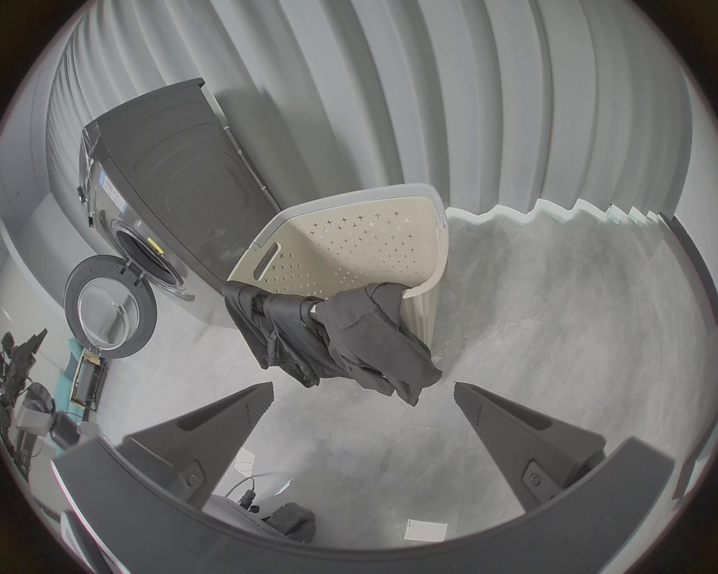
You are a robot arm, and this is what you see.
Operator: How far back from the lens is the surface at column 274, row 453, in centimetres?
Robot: About 41.4 centimetres
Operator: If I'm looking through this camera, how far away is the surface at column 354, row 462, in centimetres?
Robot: About 35.9 centimetres
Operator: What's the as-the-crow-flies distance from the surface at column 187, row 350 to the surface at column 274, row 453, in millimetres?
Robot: About 809 millimetres
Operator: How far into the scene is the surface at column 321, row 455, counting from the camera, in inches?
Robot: About 15.3 inches
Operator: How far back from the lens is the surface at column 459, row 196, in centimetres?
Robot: About 69.1 centimetres
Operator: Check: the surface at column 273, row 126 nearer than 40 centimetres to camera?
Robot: No
